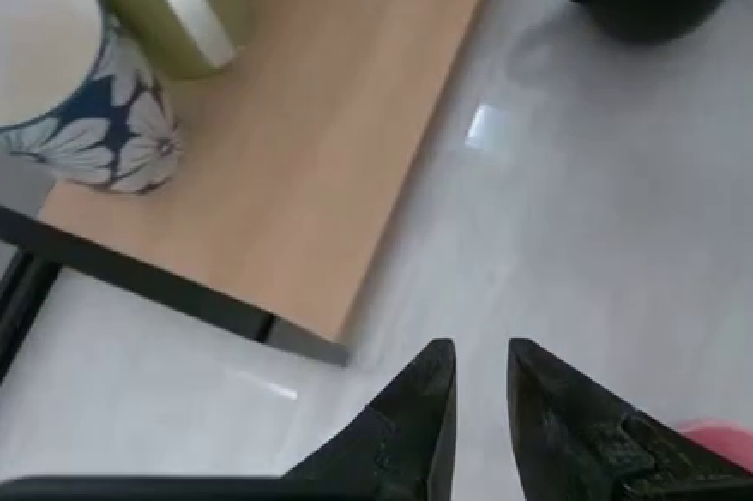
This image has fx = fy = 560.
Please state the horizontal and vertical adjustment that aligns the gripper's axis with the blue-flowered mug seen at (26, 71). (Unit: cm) 18.1 centimetres left; 5.6 centimetres up
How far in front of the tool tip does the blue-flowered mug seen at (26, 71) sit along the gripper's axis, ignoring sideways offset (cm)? 14.8 centimetres
